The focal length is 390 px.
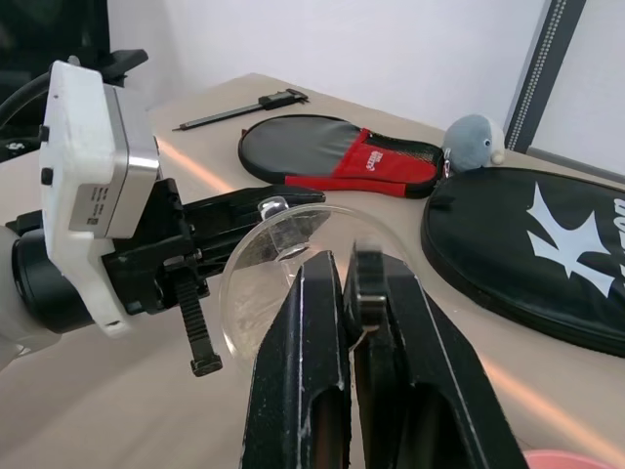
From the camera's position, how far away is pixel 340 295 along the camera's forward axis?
0.076m

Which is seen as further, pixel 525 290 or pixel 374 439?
pixel 525 290

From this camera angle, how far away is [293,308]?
72mm

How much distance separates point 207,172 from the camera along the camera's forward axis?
0.505 metres

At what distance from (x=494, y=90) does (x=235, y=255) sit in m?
0.713

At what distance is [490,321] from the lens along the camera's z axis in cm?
31.7

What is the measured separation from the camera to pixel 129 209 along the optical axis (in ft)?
0.451

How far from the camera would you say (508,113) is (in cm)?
69.8

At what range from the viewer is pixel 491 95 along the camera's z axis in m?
0.705

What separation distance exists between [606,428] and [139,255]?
30.6cm

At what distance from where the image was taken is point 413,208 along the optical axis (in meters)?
0.434

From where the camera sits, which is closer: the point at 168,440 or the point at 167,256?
the point at 167,256

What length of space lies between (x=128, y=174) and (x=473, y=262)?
300 millimetres

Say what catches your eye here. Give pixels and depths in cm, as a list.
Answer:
- spoon (363, 311): 6.4 cm

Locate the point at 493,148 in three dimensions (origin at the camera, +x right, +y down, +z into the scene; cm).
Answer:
(21.3, -9.8, 44.0)

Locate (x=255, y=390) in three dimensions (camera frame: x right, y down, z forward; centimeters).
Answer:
(-0.8, 2.5, 6.0)

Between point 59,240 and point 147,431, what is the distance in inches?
7.04

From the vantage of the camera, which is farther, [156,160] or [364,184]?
[364,184]
